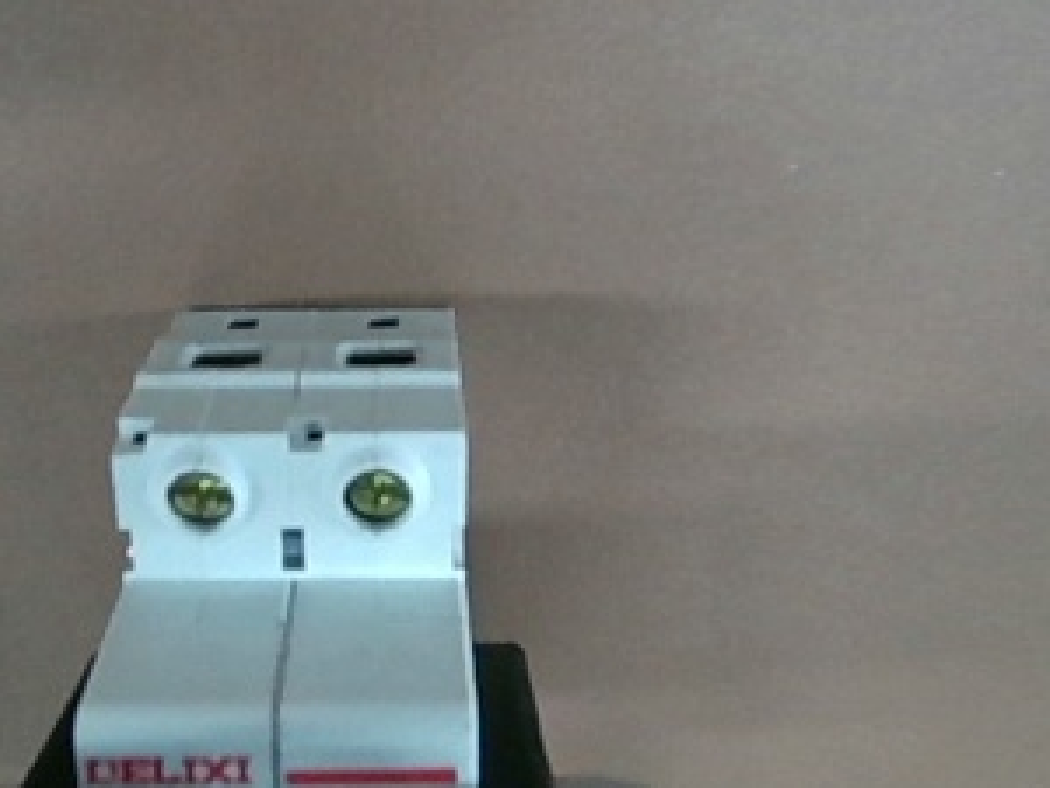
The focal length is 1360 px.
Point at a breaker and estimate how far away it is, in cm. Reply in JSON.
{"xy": [281, 702], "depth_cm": 12.2}
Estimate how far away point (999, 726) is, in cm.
19.1
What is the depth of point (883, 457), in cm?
18.0
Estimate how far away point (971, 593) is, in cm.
18.6
